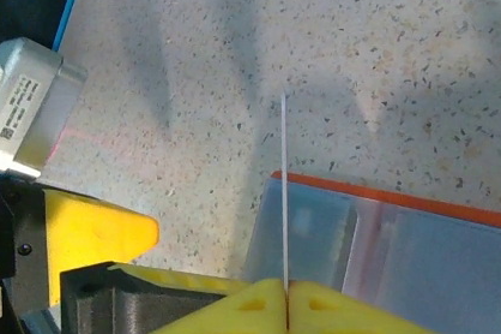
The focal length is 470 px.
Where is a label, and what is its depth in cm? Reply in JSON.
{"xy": [18, 103], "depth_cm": 14.6}
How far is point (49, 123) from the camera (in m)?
0.15
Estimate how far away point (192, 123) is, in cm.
29.7
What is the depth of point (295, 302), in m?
0.08
